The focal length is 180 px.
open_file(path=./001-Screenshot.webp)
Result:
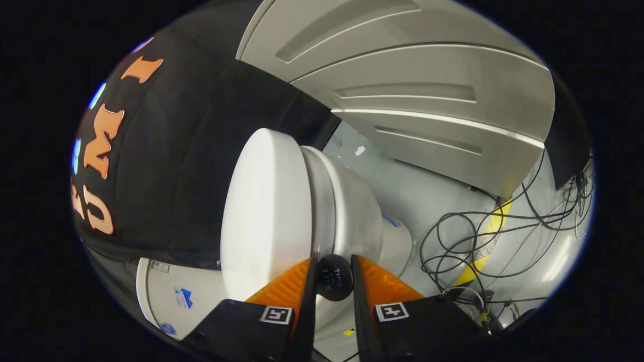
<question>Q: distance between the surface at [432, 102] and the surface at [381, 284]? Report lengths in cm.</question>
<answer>21.8 cm.</answer>
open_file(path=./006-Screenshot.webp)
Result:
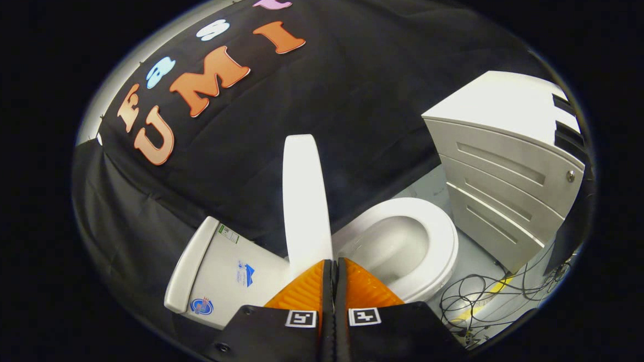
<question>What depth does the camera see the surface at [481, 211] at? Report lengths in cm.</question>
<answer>34.6 cm.</answer>
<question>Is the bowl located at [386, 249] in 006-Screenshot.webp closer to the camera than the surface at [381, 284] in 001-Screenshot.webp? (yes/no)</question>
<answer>No.</answer>
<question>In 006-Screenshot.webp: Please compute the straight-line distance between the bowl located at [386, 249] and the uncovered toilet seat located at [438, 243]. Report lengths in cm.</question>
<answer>21.0 cm.</answer>
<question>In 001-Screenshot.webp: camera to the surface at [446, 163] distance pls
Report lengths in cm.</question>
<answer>30.4 cm.</answer>
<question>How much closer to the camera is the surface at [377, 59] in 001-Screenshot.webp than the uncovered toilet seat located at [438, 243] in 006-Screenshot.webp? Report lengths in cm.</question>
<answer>15.3 cm.</answer>
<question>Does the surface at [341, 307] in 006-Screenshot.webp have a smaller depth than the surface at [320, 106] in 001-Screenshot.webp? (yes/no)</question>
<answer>Yes.</answer>
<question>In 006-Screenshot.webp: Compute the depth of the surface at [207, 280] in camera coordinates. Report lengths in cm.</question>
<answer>24.2 cm.</answer>
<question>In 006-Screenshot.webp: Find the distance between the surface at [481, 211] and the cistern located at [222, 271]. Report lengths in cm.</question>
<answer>67.0 cm.</answer>
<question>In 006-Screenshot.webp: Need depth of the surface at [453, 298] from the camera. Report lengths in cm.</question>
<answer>35.5 cm.</answer>
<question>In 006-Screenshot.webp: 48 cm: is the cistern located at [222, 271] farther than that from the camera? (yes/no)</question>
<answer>No.</answer>
